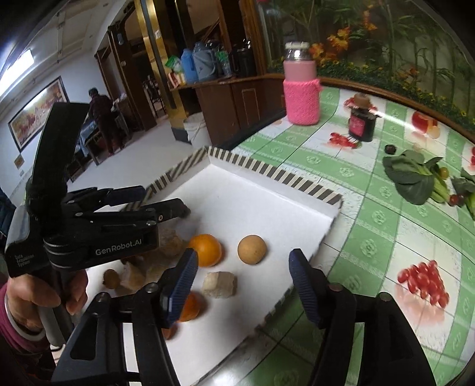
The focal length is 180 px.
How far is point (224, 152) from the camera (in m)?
0.26
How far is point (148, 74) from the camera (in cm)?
310.7
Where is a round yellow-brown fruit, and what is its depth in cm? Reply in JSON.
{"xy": [251, 248], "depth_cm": 16.2}
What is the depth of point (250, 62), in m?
1.02
